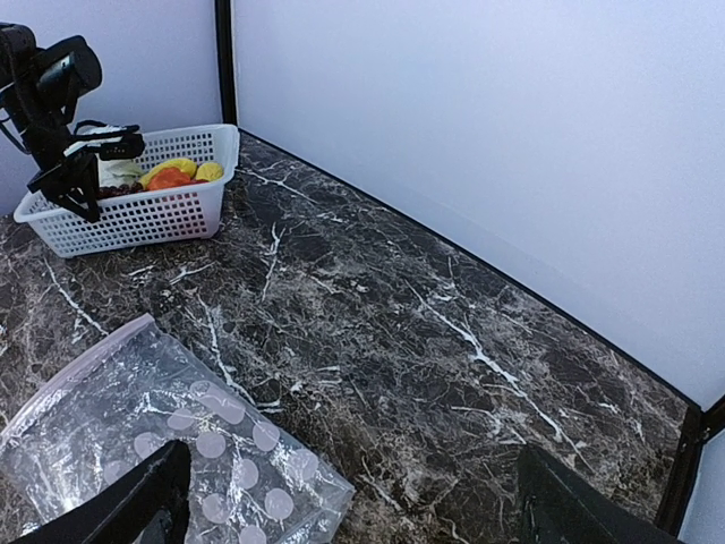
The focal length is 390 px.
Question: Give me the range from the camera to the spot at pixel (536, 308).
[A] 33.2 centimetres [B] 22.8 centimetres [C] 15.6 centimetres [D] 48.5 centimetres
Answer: [D]

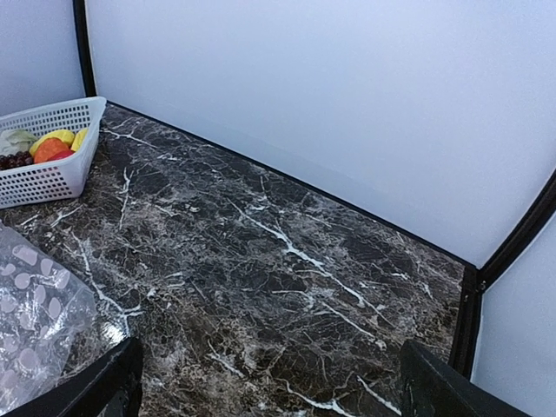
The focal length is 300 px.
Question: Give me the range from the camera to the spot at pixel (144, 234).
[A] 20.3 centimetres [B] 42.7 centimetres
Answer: [B]

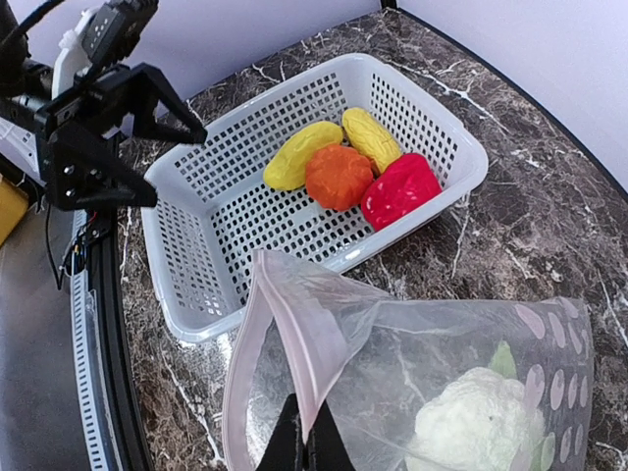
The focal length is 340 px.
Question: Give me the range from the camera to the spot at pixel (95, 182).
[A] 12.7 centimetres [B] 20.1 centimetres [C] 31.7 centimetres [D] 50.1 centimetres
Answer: [B]

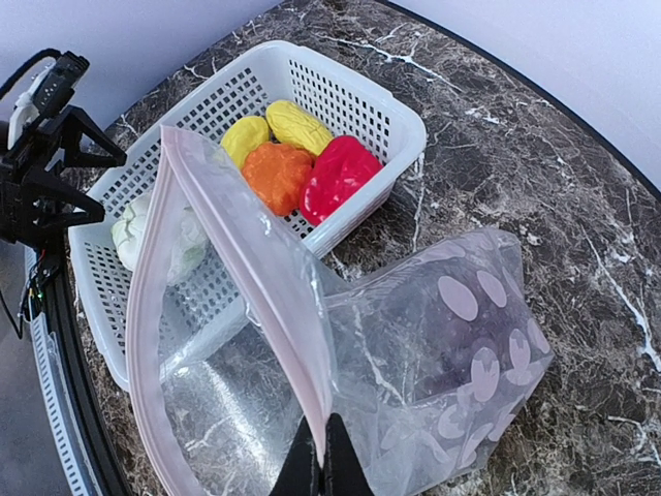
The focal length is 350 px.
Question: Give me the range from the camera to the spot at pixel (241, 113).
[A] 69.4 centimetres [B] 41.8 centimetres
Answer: [B]

